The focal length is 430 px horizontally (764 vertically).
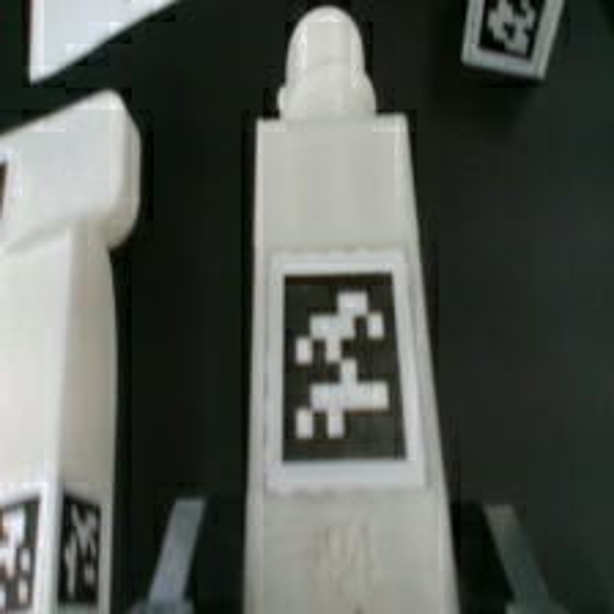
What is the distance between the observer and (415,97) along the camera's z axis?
17.4 cm

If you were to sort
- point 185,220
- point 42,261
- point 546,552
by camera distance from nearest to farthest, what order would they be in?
point 546,552 < point 42,261 < point 185,220

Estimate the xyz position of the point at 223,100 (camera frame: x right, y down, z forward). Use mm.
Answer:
(-39, -50, 192)

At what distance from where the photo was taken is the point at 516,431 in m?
0.14

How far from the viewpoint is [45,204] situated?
17.0 centimetres

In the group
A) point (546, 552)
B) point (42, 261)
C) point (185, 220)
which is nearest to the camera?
point (546, 552)

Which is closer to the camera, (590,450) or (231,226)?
(590,450)

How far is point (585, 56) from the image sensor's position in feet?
0.54

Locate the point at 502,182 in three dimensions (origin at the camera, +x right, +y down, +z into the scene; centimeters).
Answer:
(7.0, -2.5, 15.9)

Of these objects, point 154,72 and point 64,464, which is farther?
point 154,72

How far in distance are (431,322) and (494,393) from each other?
0.02m

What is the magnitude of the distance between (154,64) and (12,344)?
96 millimetres

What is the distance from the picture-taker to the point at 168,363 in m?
0.17

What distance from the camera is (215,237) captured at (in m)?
0.18

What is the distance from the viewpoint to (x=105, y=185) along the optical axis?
166mm

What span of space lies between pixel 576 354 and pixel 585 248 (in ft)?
0.07

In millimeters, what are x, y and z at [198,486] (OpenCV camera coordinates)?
(-40, 37, 154)

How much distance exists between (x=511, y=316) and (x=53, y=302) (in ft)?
0.51

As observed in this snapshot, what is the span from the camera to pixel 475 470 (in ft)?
0.46

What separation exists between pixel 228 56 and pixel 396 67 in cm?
7.5

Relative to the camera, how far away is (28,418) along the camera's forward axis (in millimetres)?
138

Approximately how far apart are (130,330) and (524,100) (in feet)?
0.53
